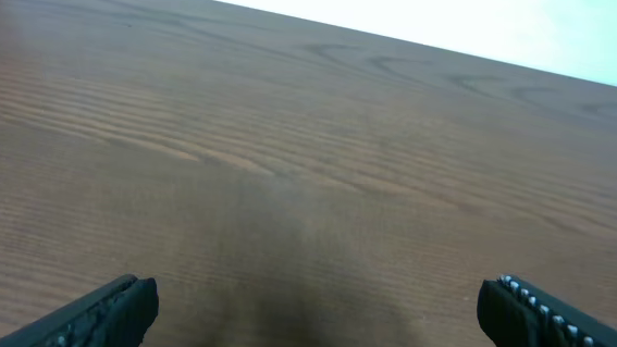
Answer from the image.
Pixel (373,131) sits 35.8 centimetres from the camera.
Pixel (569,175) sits 35.6 centimetres from the camera.
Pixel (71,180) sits 25.9 centimetres from the camera.
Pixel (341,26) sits 54.3 centimetres from the camera.
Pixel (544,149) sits 38.4 centimetres from the camera.
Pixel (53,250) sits 21.8 centimetres from the camera.
